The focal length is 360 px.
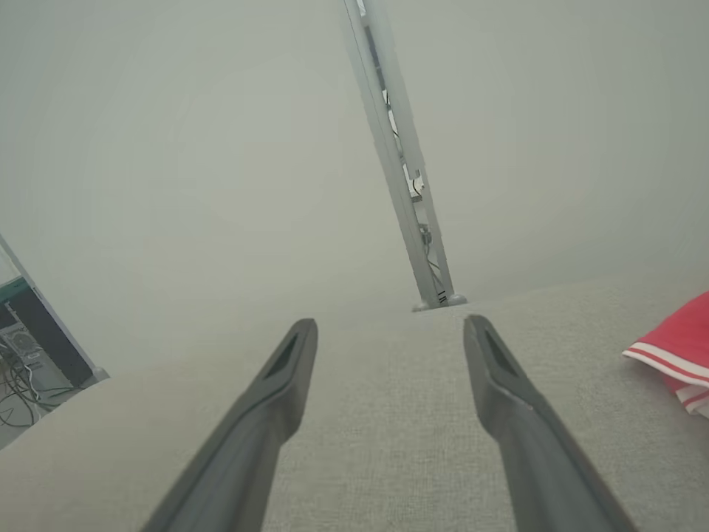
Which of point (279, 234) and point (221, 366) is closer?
point (221, 366)

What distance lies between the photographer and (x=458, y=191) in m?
0.651

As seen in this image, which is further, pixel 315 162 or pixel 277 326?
pixel 277 326

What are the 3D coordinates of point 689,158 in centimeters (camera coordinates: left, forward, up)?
(-53.3, 53.7, 17.4)

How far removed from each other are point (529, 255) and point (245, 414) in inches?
26.67

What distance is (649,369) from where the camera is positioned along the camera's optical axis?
23.7 cm

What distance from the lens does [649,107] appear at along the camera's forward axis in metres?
0.533

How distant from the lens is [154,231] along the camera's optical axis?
83.8 centimetres

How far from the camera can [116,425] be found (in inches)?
17.22

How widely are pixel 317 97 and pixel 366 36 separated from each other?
12.5 centimetres

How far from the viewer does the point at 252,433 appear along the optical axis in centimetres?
7.1

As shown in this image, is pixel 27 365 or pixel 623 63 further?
pixel 27 365

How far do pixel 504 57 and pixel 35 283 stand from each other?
3.890ft

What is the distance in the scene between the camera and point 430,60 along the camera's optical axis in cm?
59.8

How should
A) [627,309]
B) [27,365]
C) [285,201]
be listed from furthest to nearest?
[27,365] → [285,201] → [627,309]

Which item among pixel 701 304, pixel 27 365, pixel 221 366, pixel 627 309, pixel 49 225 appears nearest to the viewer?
pixel 701 304

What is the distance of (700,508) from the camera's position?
15.0 cm

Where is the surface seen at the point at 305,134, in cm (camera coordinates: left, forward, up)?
(8.8, 68.7, 23.7)

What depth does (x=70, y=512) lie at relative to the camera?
0.312 meters

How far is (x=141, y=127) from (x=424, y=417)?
0.781 meters

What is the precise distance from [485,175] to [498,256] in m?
0.151

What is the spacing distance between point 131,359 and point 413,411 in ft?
3.216

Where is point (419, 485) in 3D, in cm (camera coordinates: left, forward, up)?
(-4.1, 21.4, -13.8)
